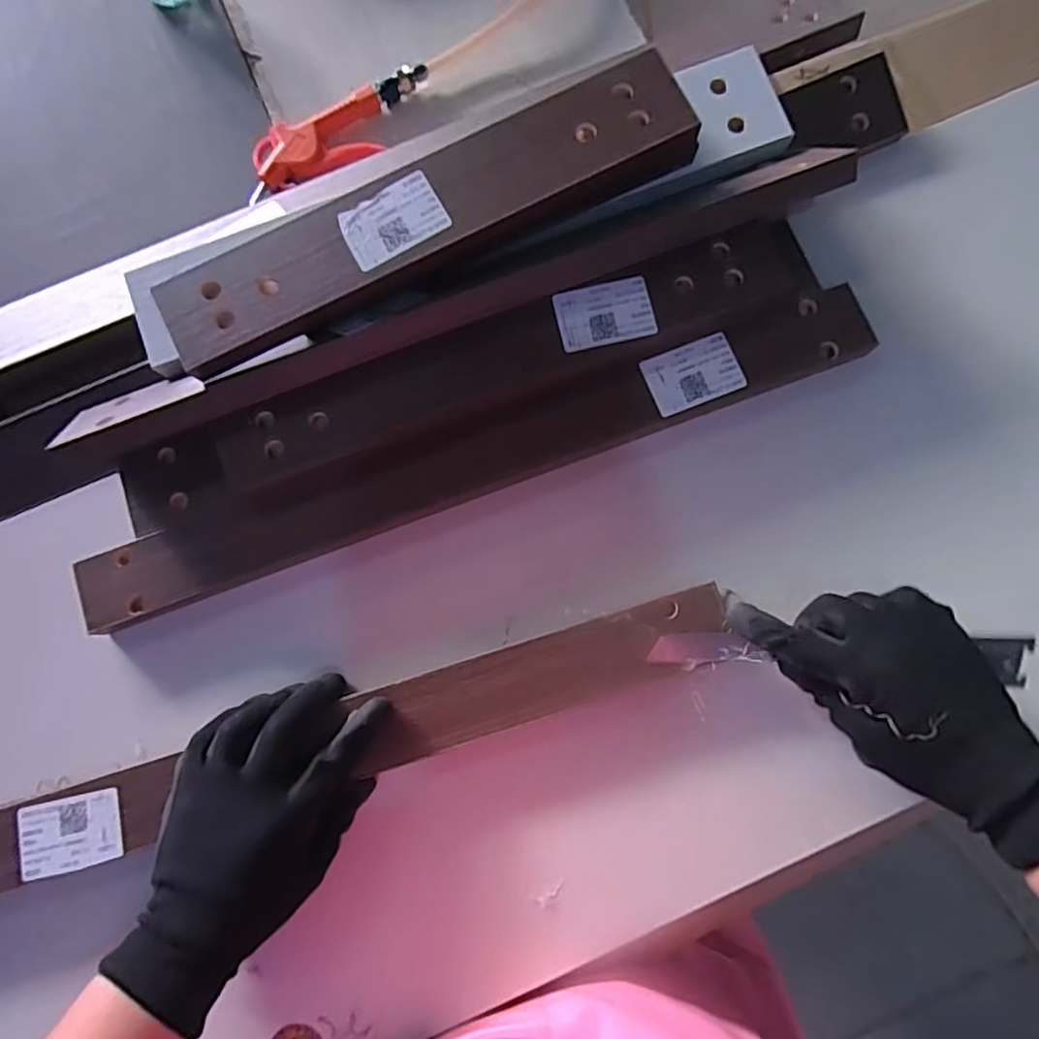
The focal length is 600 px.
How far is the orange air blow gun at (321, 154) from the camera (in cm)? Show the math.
Opposite edges: (252, 158), (427, 77)
Actual size: about 19.2 cm
Size in the image = sqrt((427 - 252)^2 + (158 - 77)^2) = 193 px
Distance = focal length * actual size / size in the image = 600 * 19.2 / 193 = 59.7 cm
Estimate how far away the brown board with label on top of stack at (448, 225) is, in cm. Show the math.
Opposite edges: (171, 336), (683, 97)
Actual size: about 33.2 cm
Size in the image = sqrt((683 - 171)^2 + (336 - 97)^2) = 565 px
Distance = focal length * actual size / size in the image = 600 * 33.2 / 565 = 35.3 cm
